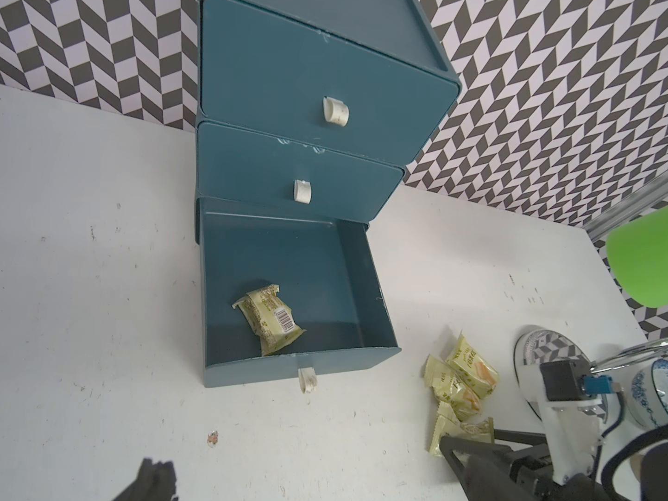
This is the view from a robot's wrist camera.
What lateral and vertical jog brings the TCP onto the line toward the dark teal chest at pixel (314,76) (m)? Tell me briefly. 0.011 metres to the right and 0.114 metres up.
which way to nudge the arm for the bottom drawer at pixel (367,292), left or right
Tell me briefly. Easy: right.
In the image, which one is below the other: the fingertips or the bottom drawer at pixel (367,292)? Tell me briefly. The fingertips appear below the bottom drawer at pixel (367,292) in the image.
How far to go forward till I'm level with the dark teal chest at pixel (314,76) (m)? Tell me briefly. About 0.197 metres, forward only.
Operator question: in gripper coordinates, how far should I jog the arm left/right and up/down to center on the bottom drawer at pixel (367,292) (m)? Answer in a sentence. Move 0.080 metres to the right and 0.082 metres down.
